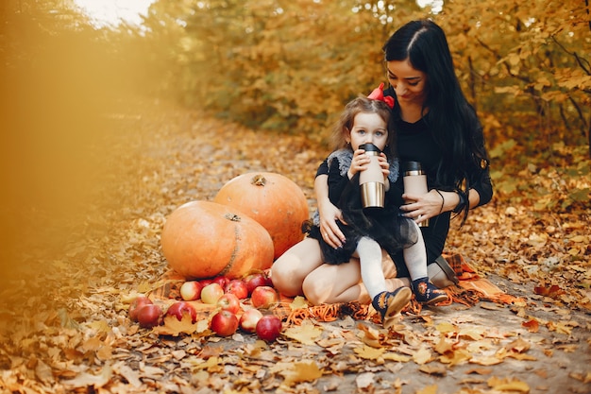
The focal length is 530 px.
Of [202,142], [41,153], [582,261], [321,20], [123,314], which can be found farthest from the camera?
[202,142]

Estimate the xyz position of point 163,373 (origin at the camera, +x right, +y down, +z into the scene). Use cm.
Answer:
(-59, 79, 236)

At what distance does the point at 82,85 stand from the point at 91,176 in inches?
33.1

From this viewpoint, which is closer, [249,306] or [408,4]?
[249,306]

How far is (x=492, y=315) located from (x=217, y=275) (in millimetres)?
1744

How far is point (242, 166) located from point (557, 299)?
16.7 ft

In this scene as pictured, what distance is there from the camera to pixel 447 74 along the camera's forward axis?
3.06 m

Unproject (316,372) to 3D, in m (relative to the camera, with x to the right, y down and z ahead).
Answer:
(0.09, 0.75, 2.26)

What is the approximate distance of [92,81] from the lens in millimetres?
2455

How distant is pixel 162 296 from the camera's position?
11.0ft

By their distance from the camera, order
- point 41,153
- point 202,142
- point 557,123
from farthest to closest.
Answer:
1. point 202,142
2. point 557,123
3. point 41,153

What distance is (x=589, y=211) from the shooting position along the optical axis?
4812mm

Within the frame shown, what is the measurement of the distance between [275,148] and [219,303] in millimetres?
5832

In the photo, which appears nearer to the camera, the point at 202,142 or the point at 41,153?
the point at 41,153

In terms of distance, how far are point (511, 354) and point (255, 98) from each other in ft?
28.4

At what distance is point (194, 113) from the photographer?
11.8 meters

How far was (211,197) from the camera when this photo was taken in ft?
20.0

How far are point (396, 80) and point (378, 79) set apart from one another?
13.7 feet

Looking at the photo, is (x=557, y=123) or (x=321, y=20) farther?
(x=321, y=20)

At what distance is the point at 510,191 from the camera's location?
18.0ft

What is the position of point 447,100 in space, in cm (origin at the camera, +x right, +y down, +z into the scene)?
(90, -57, 314)

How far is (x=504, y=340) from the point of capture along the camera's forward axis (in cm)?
255

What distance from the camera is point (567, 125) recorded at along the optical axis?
6199mm
